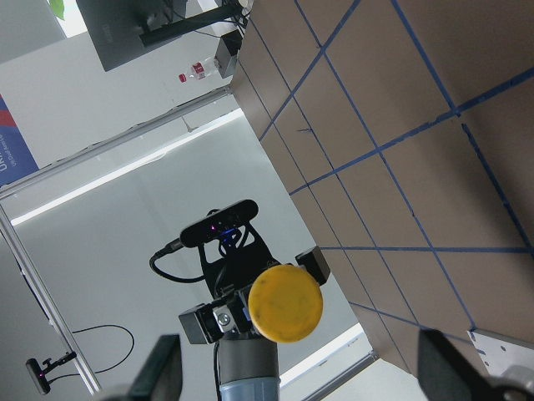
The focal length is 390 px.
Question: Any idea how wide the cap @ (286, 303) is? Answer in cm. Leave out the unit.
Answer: 4

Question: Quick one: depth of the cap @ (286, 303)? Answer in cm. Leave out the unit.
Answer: 20

